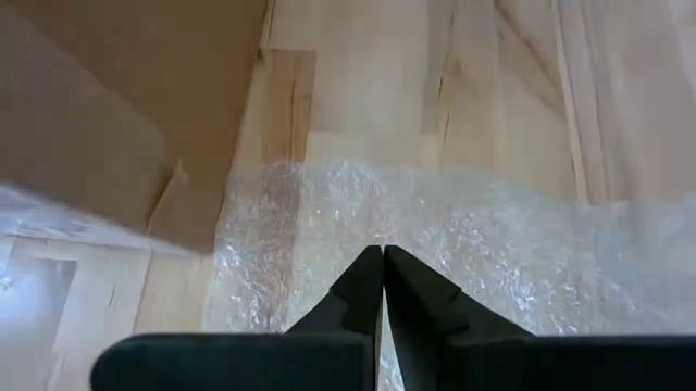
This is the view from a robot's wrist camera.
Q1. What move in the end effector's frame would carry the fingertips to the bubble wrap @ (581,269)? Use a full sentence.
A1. The fingertips will meet the bubble wrap @ (581,269) after a gripper-frame move of 13.8 cm right, 6.4 cm down and 10.0 cm forward.

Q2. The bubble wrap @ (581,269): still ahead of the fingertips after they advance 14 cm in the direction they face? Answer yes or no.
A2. no

